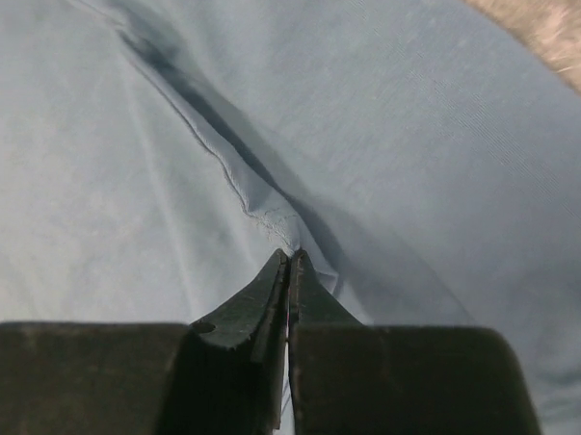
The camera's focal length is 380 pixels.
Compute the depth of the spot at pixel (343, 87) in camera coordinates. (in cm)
14.2 cm from the camera.
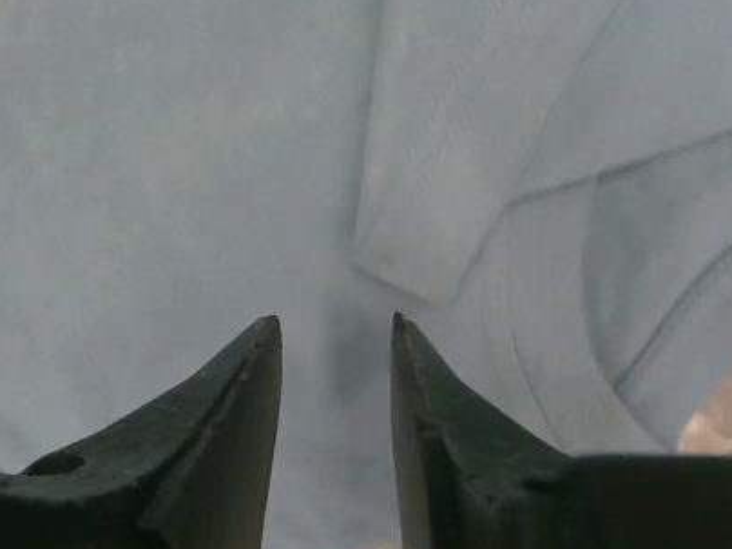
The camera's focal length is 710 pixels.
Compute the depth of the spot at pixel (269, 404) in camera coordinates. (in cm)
12.8 cm from the camera.
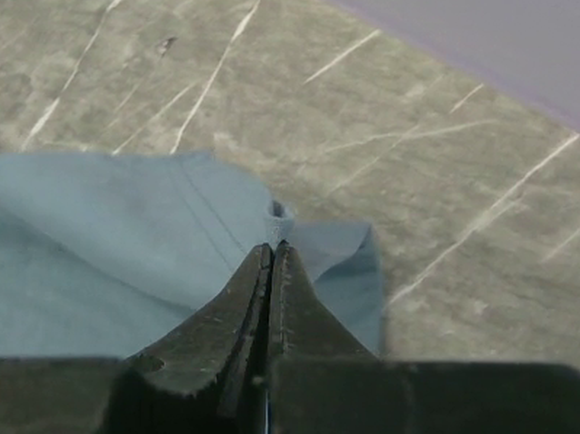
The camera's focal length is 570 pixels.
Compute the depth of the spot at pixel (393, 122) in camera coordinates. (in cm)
37.7 cm from the camera.
